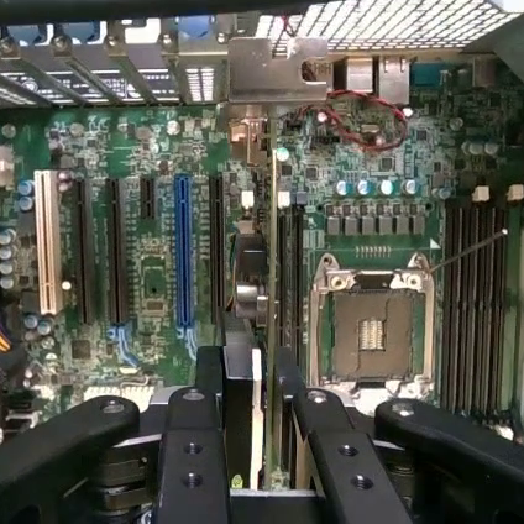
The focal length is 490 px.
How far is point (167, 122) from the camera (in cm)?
29.5
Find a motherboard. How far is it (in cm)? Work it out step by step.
Pixel: (135, 211)
Endpoints: (0, 243), (516, 239)
Apparent span = sqrt((516 - 0)^2 + (243 - 239)^2) = 516 px
Actual span ≈ 31.5 cm
Distance = focal length * actual span / apparent span = 490 * 31.5 / 516 = 29.9 cm
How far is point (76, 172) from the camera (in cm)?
29.8
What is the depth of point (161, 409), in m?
0.11
